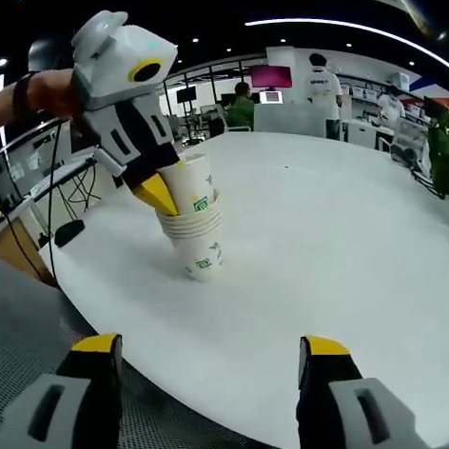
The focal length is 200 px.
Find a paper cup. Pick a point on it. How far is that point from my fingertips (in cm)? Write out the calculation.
Where the fingertips would meet: pixel (226, 321), depth ≈ 12.8 cm
Paper cup: pixel (187, 178), depth ≈ 17.7 cm
Ahead = object depth - fingertip depth = 17.7 - 12.8 = 4.9 cm
Right of the fingertips ≈ -3.1 cm
Down from the fingertips ≈ -11.2 cm
Total distance = √(ahead² + right² + down²) = √(4.9² + (-3.1)² + (-11.2)²) = 12.6 cm
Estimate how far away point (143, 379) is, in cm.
17.3
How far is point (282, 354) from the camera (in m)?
0.175
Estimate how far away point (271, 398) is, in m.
0.140
